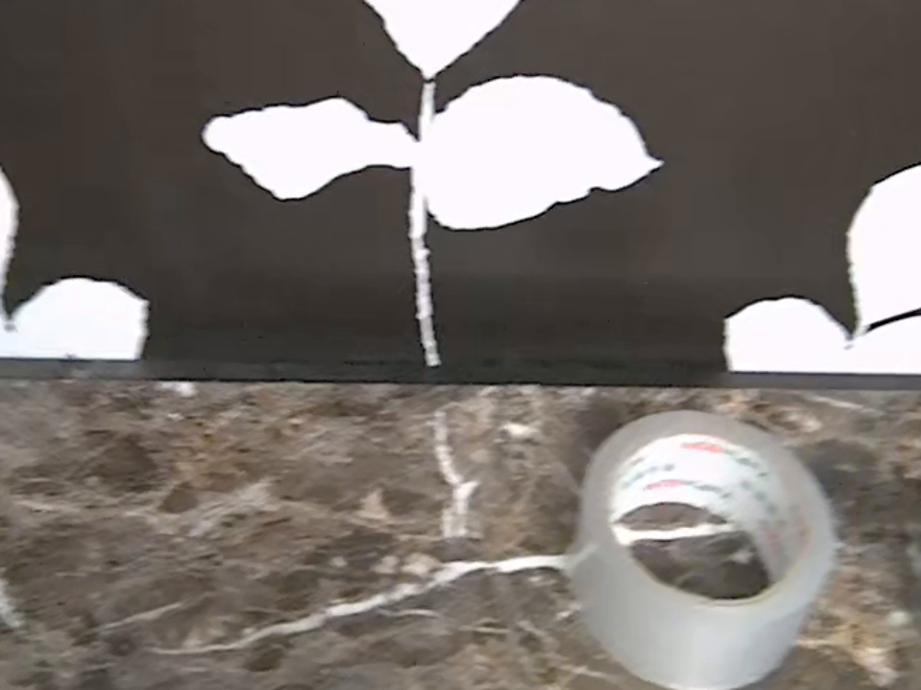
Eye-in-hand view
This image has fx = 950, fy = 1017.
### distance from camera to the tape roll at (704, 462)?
Roughly 41.1 centimeters from the viewpoint.

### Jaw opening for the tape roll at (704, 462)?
I'd estimate 9.2 centimeters.

